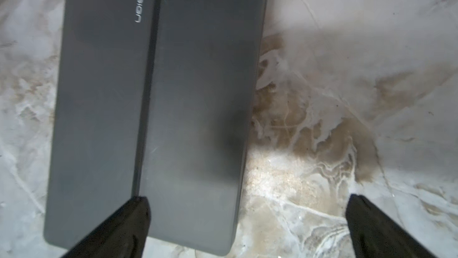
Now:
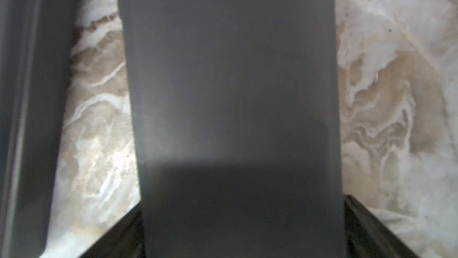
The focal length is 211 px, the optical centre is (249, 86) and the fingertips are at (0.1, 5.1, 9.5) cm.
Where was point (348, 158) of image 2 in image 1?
[315, 183]
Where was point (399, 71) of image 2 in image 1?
[344, 130]
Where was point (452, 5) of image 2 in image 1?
[376, 89]
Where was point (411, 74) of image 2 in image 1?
[353, 131]
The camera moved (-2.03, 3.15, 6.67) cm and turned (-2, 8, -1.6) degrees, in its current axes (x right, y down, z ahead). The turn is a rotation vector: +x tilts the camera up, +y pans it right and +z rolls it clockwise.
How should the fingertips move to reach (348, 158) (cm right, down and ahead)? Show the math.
Same point in image 1: (315, 183)
Lens distortion: small
Corrected for the turn = (315, 183) rotated by (2, -8, 1.6) degrees = (281, 173)
Shift in x = 281 − 348 = -67 px
Pixels from centre = 281 − 249 = 32 px
Depth = (focal length × move right − pixels from centre × move ahead) / shift = (211 × (-2.03) − 32 × 6.67) / (-67) = (-428.33 − 213.44) / (-67) = -641.77 / (-67) = 9.6 cm
Right of the camera ≈ 4.5 cm
Down from the camera ≈ 3.0 cm
From the fingertips = (right, down, depth) − fingertips = (4.5, 3.0, 9.6) − (0.1, 5.1, 9.5) = (4.4, -2.1, 0.1) cm
Is that point where the fingertips would close? no
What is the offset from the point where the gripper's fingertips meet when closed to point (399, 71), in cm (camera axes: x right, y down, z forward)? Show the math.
Same point in image 1: (344, 130)
Lens distortion: small
Corrected for the turn = (344, 130) rotated by (2, -8, 1.6) degrees = (309, 122)
Shift in x = 309 − 399 = -90 px
Pixels from centre = 309 − 249 = 60 px
Depth = (focal length × move right − pixels from centre × move ahead) / shift = (211 × (-2.03) − 60 × 6.67) / (-90) = (-428.33 − 400.2) / (-90) = -828.53 / (-90) = 9.2 cm
Right of the camera = (x − centre x) × depth / focal length = (399 − 249) × 9.2 / 211 = 6.5 cm
Down from the camera = (y − centre y) × depth / focal length = (71 − 86) × 9.2 / 211 = -0.7 cm
From the fingertips = (right, down, depth) − fingertips = (6.5, -0.7, 9.2) − (0.1, 5.1, 9.5) = (6.4, -5.8, -0.3) cm
Is that point where the fingertips would close? no
